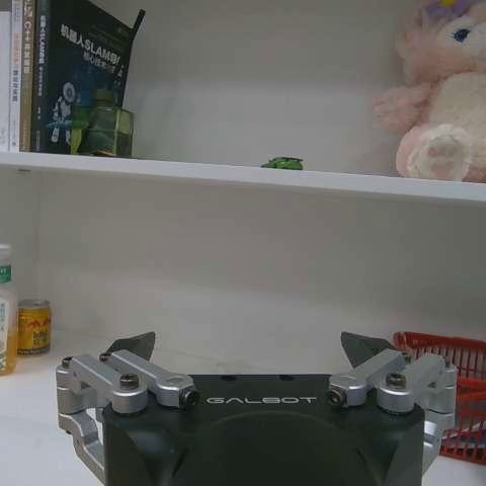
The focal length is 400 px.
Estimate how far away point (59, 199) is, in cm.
81.2
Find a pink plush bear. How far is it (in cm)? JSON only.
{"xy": [477, 127], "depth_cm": 48.3}
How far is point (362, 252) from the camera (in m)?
0.674
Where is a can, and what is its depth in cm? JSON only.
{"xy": [34, 311], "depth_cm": 68.6}
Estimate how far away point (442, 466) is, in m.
0.491
